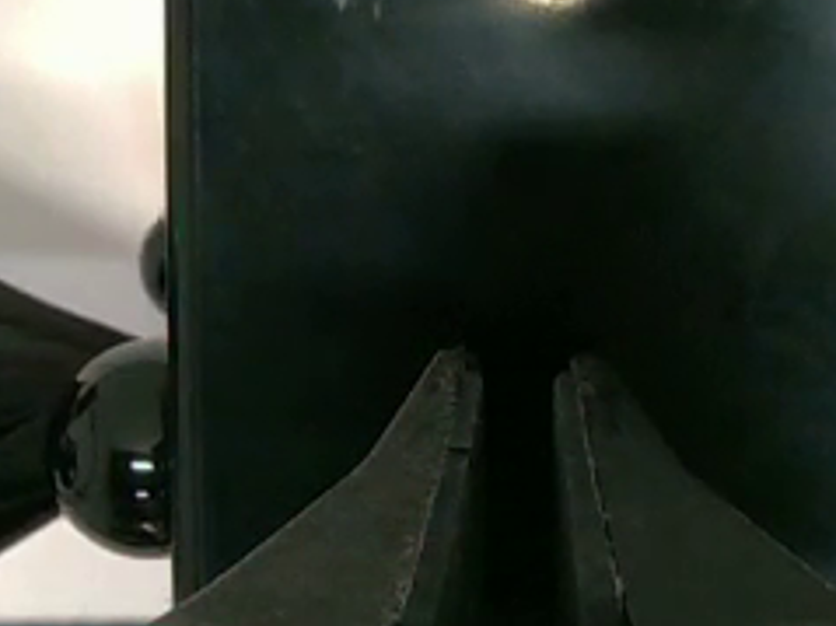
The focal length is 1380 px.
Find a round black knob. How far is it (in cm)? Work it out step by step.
Pixel: (106, 456)
Endpoints: (106, 352), (112, 548)
Size in the image = √((112 - 106)² + (548 - 352)²) = 196 px
Physical size ≈ 2.6 cm
Depth = focal length · physical size / size in the image = 1380 · 2.6 / 196 = 18.3 cm
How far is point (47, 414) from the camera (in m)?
0.263
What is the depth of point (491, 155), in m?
0.146
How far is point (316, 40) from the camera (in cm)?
14.7
